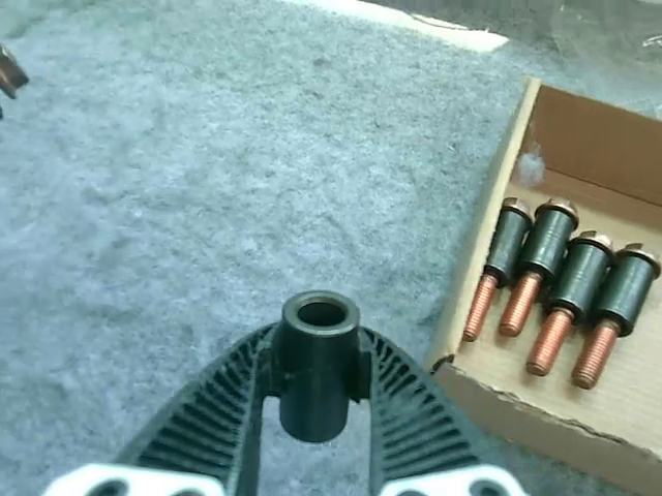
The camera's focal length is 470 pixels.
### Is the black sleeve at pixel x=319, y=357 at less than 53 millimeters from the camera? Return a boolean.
False

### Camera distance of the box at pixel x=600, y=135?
231 millimeters

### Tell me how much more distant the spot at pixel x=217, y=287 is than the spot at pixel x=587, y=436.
68 millimeters

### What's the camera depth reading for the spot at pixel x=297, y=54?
302 millimeters

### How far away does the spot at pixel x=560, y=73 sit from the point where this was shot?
306 millimeters

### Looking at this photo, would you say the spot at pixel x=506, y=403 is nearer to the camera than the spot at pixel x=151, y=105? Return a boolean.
True

